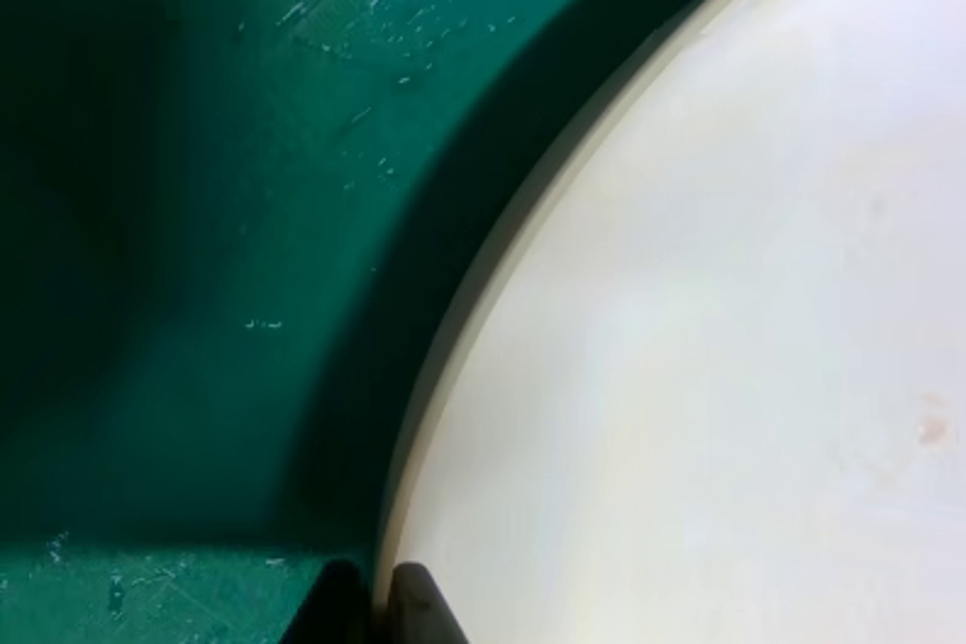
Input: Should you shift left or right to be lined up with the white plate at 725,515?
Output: Right.
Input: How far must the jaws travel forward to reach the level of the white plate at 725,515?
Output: 0.023 meters.
